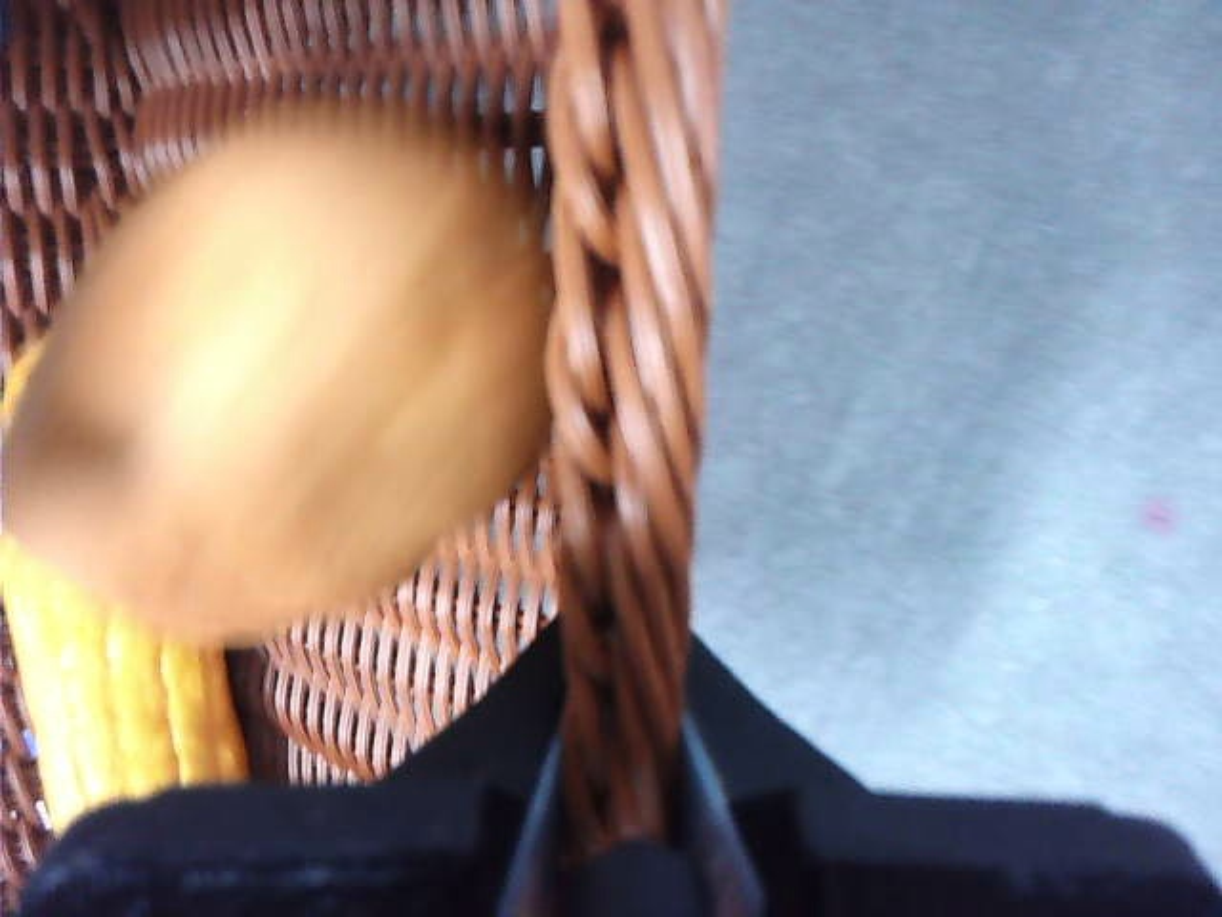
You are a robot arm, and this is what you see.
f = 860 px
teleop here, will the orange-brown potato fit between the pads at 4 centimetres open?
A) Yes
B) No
B)
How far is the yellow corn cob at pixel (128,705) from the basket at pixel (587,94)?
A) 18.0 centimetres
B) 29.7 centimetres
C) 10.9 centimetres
A)
